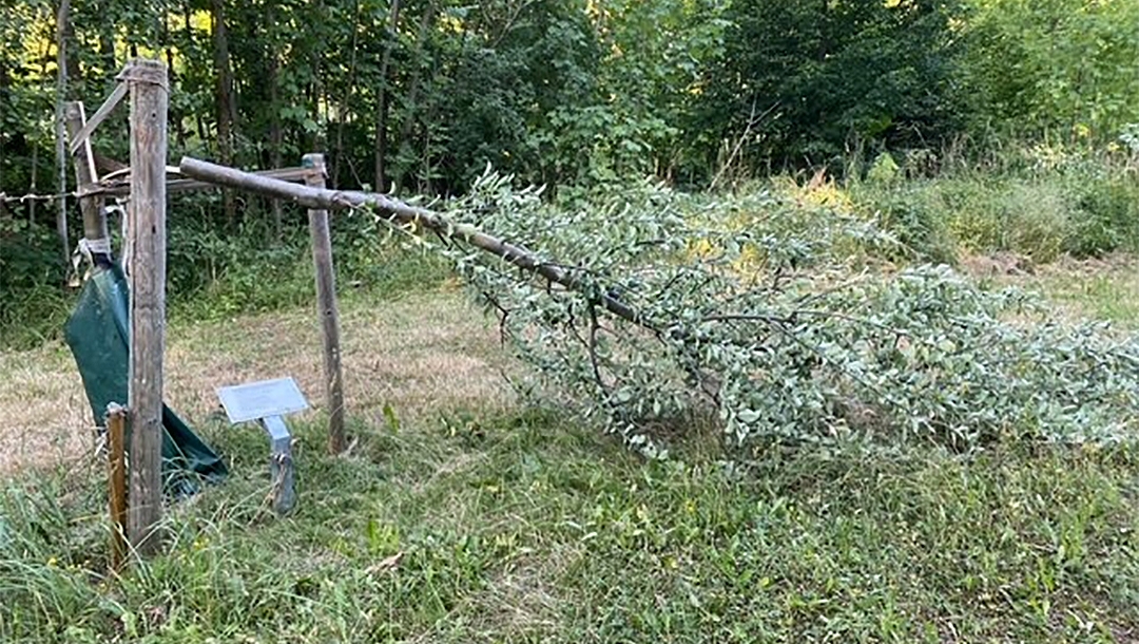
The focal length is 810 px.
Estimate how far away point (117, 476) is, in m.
1.762
